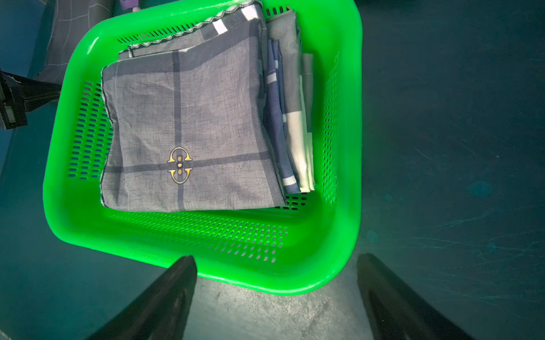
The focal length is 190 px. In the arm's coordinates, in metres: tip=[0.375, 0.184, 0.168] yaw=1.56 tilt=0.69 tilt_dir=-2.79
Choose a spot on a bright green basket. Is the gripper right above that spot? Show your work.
Bright green basket: pixel (277, 250)
Going straight down, the gripper lands at: (300, 237)
Offset right in the picture ≈ -0.020 m
Offset up in the picture ≈ -0.010 m
Picture right, in the arm's axes = (cos(yaw), sin(yaw)) = (cos(1.56), sin(1.56)) = (0.011, 1.000)
Picture up, in the arm's axes = (-sin(yaw), cos(yaw)) = (-1.000, 0.011)
Move = offset right · picture right + offset up · picture up = -0.020 · (0.011, 1.000) + (-0.010) · (-1.000, 0.011) = (0.010, -0.020) m
New position = tip + move = (0.375, 0.184) + (0.010, -0.020) = (0.385, 0.164) m
Length of the move = √(0.010² + (-0.020)²) = 0.022 m
Lined up (within 0.02 m)? 0.022 ≥ 0.02, so no
